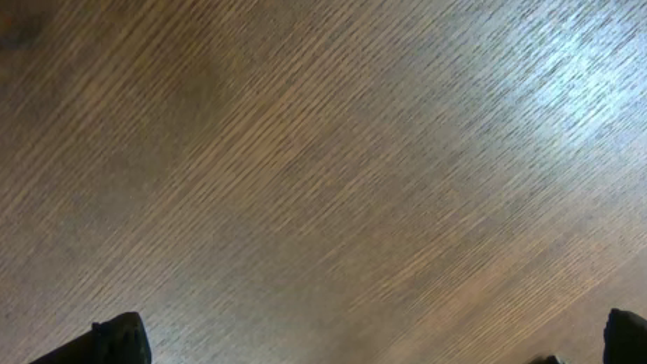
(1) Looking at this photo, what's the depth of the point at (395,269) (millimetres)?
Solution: 236
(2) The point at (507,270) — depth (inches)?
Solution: 10
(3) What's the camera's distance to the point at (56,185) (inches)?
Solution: 8
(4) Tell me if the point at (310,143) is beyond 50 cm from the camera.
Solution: No.
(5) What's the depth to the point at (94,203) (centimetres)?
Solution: 20
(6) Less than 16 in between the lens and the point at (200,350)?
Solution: Yes.
